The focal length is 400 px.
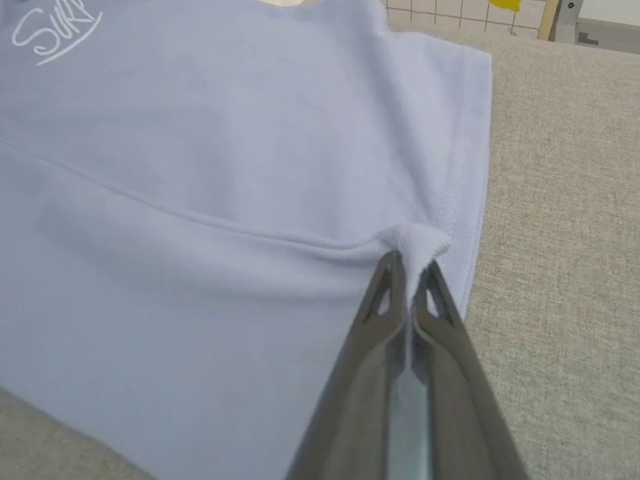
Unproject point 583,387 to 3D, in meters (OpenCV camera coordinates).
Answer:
(0.091, 0.052, 0.128)

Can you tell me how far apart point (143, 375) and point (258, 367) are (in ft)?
0.136

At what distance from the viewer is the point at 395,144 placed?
0.191 metres

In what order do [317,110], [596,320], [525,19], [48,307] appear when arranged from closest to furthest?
[596,320] < [48,307] < [317,110] < [525,19]

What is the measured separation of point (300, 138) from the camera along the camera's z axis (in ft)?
0.655

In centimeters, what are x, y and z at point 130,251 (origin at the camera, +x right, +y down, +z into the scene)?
(-7.5, 0.4, 17.6)

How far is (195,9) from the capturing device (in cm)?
26.4

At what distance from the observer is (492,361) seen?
5.41 inches

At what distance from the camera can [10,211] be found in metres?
0.200

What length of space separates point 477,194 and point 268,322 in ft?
0.342

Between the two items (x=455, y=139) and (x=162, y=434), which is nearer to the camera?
(x=162, y=434)

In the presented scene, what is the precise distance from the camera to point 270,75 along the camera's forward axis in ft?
0.742

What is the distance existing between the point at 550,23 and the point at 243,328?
682 mm

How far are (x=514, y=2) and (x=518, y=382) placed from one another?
0.655m

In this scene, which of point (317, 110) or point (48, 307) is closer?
point (48, 307)

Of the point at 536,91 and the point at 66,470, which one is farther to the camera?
the point at 536,91

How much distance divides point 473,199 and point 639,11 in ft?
2.618

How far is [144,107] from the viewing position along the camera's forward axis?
0.224 meters

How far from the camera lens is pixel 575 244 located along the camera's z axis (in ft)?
0.513

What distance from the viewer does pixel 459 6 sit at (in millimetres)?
619

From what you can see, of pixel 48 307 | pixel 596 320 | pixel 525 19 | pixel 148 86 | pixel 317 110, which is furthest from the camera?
pixel 525 19

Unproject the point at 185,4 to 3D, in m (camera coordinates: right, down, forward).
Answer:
(-0.086, -0.152, 0.268)

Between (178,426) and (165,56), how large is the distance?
20.0 cm
